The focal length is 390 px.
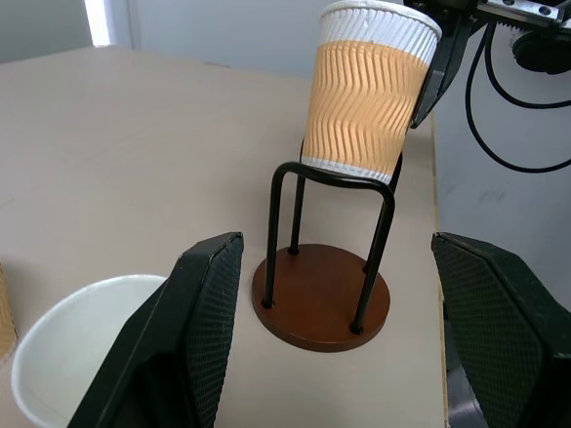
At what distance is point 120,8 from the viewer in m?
0.983

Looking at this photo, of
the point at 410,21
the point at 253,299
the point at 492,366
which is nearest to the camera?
the point at 492,366

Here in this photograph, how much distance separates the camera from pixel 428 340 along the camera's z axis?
254mm

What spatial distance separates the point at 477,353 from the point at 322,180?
0.452ft

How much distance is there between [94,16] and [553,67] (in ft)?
3.353

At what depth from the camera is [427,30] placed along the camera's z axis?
0.196m

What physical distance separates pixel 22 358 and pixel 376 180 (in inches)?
7.12

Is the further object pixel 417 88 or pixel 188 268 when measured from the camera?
pixel 417 88

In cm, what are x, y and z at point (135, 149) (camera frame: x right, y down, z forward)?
(-17.7, -7.6, 45.6)

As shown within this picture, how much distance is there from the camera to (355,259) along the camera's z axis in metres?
0.303

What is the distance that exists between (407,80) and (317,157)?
0.206 feet

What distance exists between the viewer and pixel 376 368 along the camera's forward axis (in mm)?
234

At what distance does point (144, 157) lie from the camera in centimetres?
44.1

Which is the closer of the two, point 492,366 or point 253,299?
point 492,366

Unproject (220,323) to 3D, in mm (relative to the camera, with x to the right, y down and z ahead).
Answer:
(-14, 23, 80)

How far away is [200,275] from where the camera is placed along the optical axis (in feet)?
0.243

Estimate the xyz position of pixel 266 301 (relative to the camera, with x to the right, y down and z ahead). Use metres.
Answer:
(-0.012, 0.058, 0.252)

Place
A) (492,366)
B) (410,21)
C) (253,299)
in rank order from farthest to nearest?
(253,299) → (410,21) → (492,366)

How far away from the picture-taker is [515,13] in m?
0.246

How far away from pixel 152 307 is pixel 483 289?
0.209 feet

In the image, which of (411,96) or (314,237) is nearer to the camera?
(411,96)

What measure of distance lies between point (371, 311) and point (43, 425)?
0.617 feet

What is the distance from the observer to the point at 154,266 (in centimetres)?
30.1
